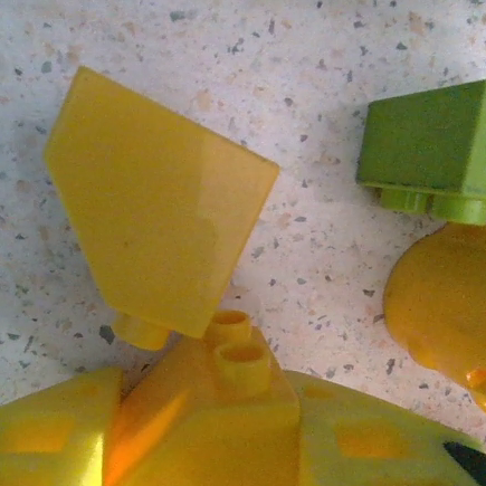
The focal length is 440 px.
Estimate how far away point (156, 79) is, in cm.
8.8
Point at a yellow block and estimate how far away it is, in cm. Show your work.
Position in the image: (163, 196)
Opposite edges: (53, 177), (233, 267)
Span in the image = √((233 − 53)² + (267 − 177)²) = 201 px
Real span ≈ 2.8 cm
Distance = focal length × real span ÷ span in the image = 440 × 2.8 ÷ 201 = 6.1 cm
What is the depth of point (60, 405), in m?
0.07
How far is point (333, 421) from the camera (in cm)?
6.9
